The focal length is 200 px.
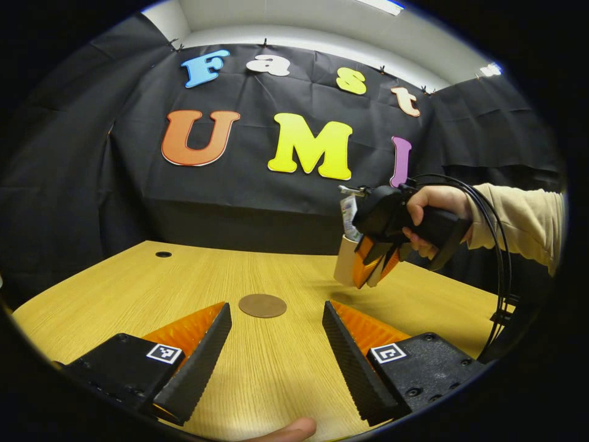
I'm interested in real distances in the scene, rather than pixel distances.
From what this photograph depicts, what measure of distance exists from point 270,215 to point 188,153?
0.40m

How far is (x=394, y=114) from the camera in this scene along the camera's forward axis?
808 mm

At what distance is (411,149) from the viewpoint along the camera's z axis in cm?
81.4

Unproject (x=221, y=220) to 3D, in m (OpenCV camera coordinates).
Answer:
(-0.249, -0.002, 0.642)

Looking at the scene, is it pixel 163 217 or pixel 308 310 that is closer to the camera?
pixel 308 310

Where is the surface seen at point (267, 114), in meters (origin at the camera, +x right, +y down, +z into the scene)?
(-0.098, -0.482, 0.670)

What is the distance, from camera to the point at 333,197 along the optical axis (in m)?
0.76

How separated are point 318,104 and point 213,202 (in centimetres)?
65.2

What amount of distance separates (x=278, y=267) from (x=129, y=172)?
64.2 centimetres

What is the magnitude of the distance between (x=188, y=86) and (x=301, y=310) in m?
0.98

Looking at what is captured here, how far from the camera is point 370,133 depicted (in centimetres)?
78.8

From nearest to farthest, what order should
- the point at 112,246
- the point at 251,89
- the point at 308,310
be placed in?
the point at 308,310, the point at 112,246, the point at 251,89

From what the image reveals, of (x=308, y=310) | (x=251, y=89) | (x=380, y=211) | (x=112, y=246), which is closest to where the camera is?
(x=380, y=211)

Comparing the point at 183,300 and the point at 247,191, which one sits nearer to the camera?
the point at 183,300

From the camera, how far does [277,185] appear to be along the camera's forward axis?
27.31 inches

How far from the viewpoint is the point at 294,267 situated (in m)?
0.58

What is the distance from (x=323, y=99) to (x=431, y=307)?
962 millimetres

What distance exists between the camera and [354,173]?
0.78 metres

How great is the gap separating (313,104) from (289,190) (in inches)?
18.35

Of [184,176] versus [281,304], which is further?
[184,176]

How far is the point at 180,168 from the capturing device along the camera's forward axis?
0.57 meters

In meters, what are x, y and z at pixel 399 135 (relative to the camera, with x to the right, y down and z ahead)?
(0.538, -0.488, 0.808)

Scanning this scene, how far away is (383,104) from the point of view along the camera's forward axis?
2.653 feet
